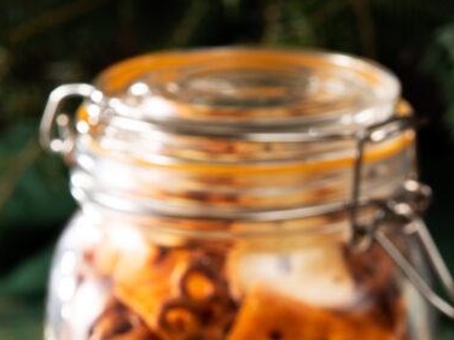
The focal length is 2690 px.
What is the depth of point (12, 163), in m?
0.98
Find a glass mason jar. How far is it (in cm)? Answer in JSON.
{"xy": [239, 334], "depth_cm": 73.2}
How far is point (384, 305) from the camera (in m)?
0.76
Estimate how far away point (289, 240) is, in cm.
75.1
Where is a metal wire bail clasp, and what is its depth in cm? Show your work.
Location: (407, 223)
Edge pixels: (362, 133), (449, 317)
Span in pixels = √((449 − 362)² + (317 − 133)²) = 204 px
Physical span ≈ 5.9 cm
Depth = focal length × physical span / span in pixels = 2690 × 5.9 / 204 = 77.8 cm
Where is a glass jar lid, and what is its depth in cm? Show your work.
Location: (234, 133)
Edge pixels: (41, 136), (412, 133)
Span in pixels = √((412 − 41)² + (136 − 133)²) = 371 px
Physical span ≈ 10.3 cm
Depth = focal length × physical span / span in pixels = 2690 × 10.3 / 371 = 74.7 cm
